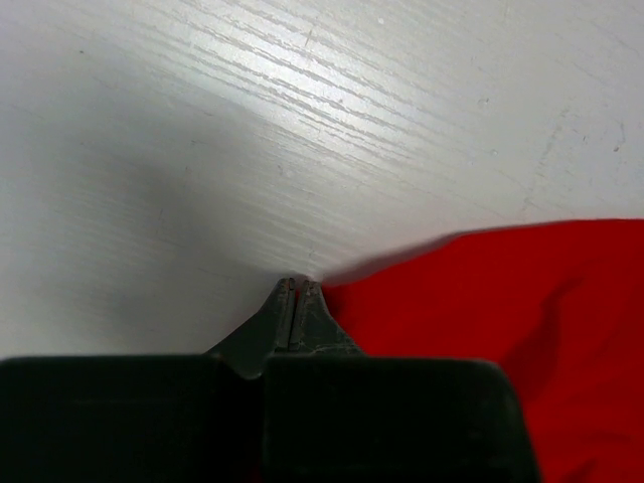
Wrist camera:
> Under 0.074 metres from the camera, the red fabric near (503, 313)? Answer in JSON.
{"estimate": false}
> Tell me the distance between the point at (63, 221) and the point at (539, 324). In m, please. Answer in JSON.
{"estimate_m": 0.202}
> The point at (539, 324) nearer to the lens than the point at (209, 208)? Answer in JSON.
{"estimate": false}
> What's the distance to the point at (423, 159) from the camera position? In m, please. Answer in JSON.
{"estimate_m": 0.147}
> Tell me how far into the scene the point at (63, 221) sits, measured from the camera. In m, please. Answer in JSON.
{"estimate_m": 0.128}
> Can you tell if the point at (529, 19) is more than 0.3 metres away from the camera? Answer in JSON.
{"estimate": false}
> Depth to the point at (23, 111), please. In m, please. Answer in JSON.
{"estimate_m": 0.117}
